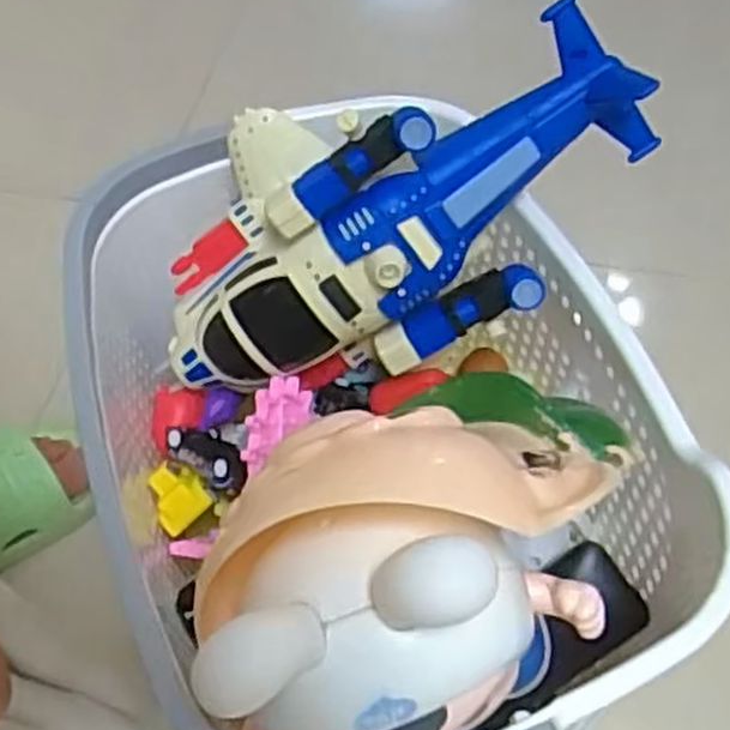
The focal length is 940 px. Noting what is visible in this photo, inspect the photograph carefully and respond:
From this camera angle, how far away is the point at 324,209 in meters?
0.47

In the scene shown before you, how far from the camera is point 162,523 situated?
50.0 cm

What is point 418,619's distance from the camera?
285 millimetres

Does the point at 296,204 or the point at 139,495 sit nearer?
the point at 296,204

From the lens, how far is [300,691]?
0.30 m

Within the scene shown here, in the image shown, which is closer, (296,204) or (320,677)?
(320,677)

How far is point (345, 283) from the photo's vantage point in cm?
47.0

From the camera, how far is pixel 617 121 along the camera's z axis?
19.05 inches

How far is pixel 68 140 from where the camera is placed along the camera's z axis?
3.752ft

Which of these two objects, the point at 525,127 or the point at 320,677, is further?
the point at 525,127

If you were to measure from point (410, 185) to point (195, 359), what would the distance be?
0.506 ft

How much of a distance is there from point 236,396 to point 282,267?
0.10 meters

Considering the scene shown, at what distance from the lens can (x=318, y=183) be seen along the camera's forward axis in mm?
464

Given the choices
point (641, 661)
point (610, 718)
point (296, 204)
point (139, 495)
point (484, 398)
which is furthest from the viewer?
point (610, 718)

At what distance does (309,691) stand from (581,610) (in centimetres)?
12.5

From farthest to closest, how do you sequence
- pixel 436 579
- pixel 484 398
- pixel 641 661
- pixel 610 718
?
pixel 610 718, pixel 484 398, pixel 641 661, pixel 436 579

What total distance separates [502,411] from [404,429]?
7.5 cm

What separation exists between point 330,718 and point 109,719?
25.3 cm

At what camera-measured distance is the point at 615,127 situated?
487 mm

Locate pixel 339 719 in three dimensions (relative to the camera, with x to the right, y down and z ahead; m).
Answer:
(-0.008, 0.108, 0.299)

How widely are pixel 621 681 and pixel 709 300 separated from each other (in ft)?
2.00

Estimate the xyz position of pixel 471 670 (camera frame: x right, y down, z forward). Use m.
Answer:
(0.034, 0.095, 0.305)

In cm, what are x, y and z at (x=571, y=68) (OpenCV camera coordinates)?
(10.8, -15.5, 47.6)
